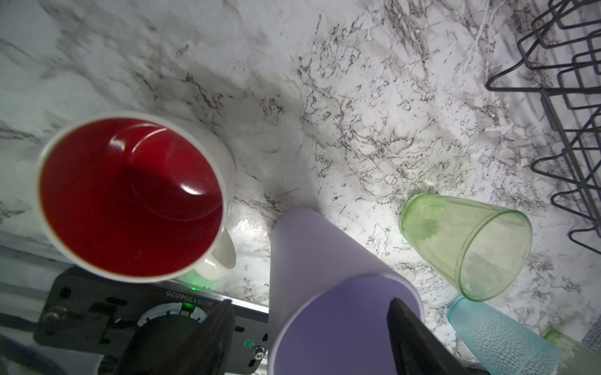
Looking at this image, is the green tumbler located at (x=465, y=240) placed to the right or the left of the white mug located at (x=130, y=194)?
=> Right
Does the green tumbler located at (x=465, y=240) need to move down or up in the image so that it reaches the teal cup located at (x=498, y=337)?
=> Down
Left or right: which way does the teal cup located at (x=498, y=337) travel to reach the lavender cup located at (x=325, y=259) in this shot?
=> Left
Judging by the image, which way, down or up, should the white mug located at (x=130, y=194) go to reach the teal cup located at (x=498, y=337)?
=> Down
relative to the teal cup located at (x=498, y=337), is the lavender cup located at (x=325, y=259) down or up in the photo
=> Up
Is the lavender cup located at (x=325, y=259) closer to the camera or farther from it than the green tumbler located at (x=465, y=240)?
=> Closer
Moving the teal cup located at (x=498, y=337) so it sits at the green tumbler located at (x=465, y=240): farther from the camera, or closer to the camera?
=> Closer
